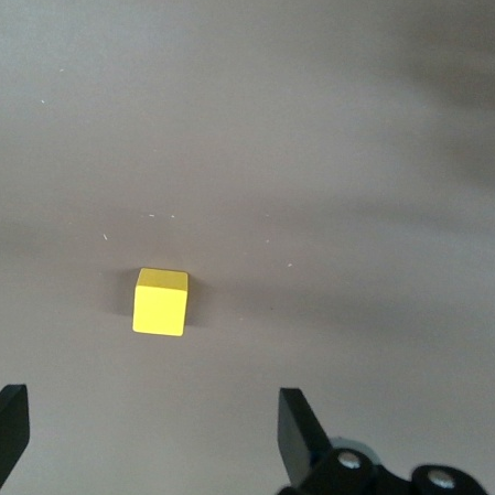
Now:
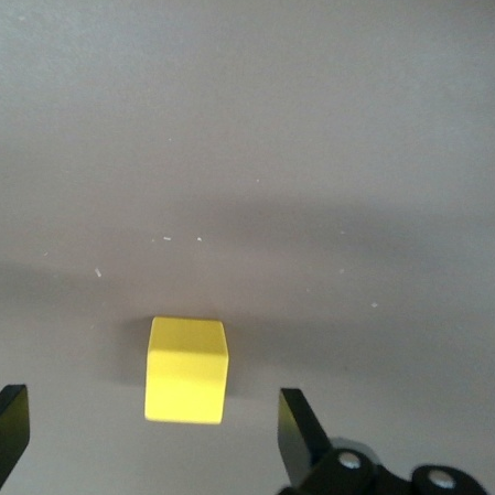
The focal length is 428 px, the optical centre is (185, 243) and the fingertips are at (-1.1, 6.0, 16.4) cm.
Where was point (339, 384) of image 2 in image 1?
[267, 319]
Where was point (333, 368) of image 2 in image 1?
[265, 308]
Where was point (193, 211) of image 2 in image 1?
[172, 198]
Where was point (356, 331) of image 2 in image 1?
[282, 283]
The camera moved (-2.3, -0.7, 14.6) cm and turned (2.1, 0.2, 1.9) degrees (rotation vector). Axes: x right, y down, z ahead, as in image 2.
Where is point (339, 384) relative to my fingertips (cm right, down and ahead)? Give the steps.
In image 1: (267, 319)
Lens distortion: small
Without the rotation = (267, 319) rotated by (-2.1, -0.2, -1.9) degrees = (269, 332)
Disparity in x = 269 - 339 = -70 px
Pixels from centre = 269 - 185 = 84 px
Depth = (focal length × move right - pixels from centre × move ahead) / disparity = (428 × (-2.3) - 84 × 14.6) / (-70) = (-984.4 - 1226.4) / (-70) = -2210.8 / (-70) = 31.6 cm
Right of the camera = (x - centre x) × depth / focal length = (339 - 185) × 31.6 / 428 = 11.4 cm
Down from the camera = (y - centre y) × depth / focal length = (384 - 243) × 31.6 / 428 = 10.4 cm
Offset = (right, down, depth) - fingertips = (11.4, 10.4, 31.6) - (-1.1, 6.0, 16.4) = (12.5, 4.4, 15.2) cm
Between the fingers? no
